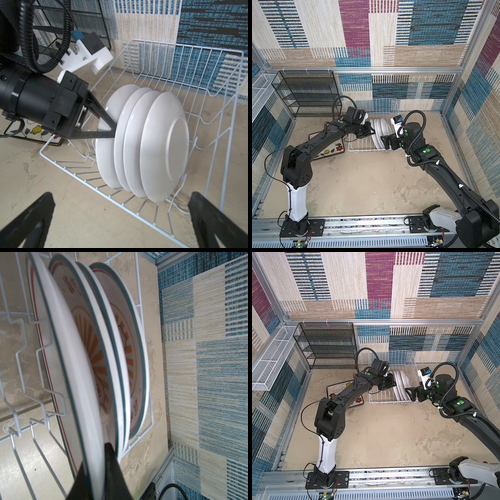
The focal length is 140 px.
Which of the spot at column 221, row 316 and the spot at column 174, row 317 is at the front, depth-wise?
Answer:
spot at column 221, row 316
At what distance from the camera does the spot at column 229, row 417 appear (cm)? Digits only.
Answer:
55.1
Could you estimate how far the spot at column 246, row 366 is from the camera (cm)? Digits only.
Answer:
49.6
